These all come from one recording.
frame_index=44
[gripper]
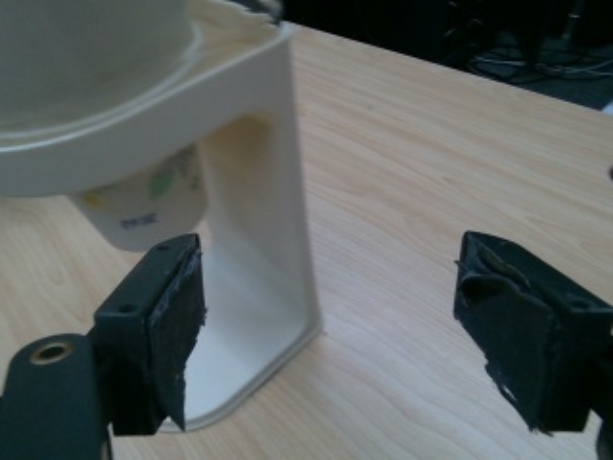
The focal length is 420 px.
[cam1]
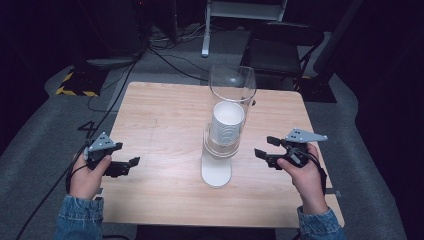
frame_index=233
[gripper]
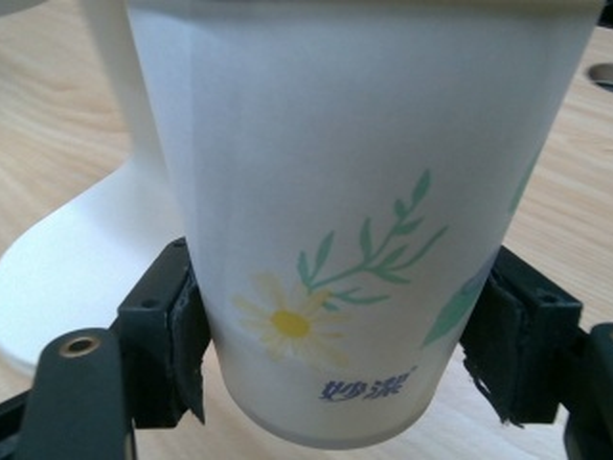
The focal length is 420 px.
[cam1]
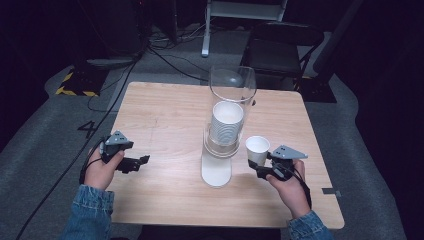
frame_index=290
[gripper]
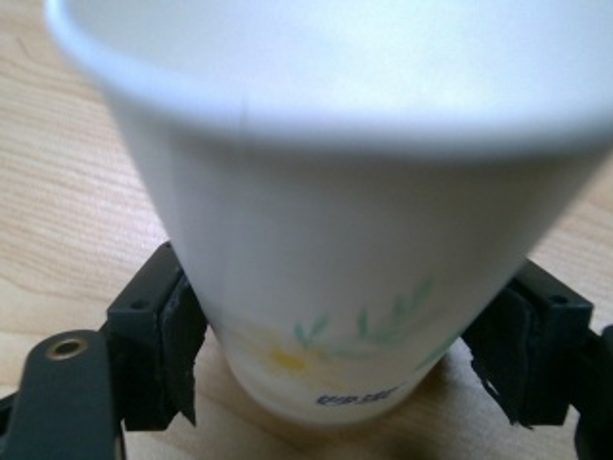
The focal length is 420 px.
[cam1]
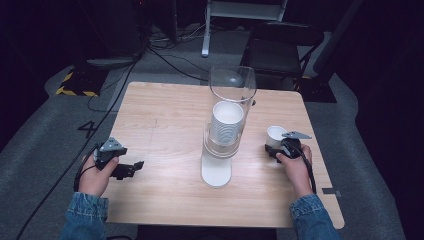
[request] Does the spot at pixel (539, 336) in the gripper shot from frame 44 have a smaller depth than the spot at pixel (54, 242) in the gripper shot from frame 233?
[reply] Yes
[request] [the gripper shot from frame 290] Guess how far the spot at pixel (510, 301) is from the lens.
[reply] 0.076 m
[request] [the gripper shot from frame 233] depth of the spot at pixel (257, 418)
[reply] 0.088 m
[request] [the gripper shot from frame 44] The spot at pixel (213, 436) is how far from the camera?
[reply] 0.230 m
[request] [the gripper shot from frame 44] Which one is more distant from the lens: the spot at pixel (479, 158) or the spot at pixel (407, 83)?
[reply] The spot at pixel (407, 83)
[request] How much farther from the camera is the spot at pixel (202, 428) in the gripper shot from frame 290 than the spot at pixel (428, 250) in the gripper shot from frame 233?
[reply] 0.043 m
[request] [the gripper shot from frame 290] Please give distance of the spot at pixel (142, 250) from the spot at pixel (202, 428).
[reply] 0.055 m
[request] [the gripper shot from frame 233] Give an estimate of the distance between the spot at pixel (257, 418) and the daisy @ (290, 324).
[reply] 0.035 m
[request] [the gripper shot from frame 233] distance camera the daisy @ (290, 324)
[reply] 0.066 m
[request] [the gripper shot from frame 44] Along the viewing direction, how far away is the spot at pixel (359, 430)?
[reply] 0.227 m
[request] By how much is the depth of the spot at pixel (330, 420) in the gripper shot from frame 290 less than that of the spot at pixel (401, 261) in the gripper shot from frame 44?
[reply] 0.224 m
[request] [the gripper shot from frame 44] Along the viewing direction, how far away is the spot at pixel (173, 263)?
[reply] 0.084 m
